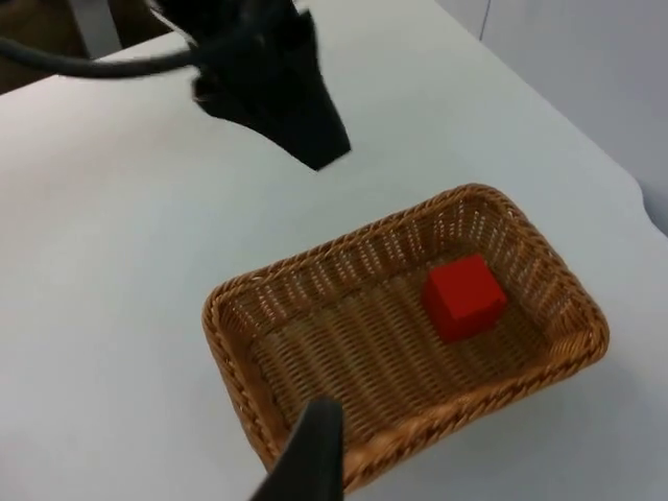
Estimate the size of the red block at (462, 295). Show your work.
Real span ≈ 6.8 cm
Edge pixels: (448, 264), (479, 332)
Span in pixels = √((479 - 448)² + (332 - 264)²) = 75 px
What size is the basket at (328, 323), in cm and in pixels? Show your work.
Real span ≈ 29.7 cm
Edge pixels: (237, 412), (554, 253)
Span in pixels = √((554 - 237)² + (412 - 253)²) = 355 px
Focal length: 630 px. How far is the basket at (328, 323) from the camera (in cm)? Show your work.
Distance = focal length · real span / span in pixels = 630 · 29.7 / 355 = 52.7 cm
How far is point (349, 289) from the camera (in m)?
0.580
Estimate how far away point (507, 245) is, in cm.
58.1
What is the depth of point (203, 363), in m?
0.558
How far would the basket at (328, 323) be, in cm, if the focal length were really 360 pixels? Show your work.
Distance = focal length · real span / span in pixels = 360 · 29.7 / 355 = 30.1 cm
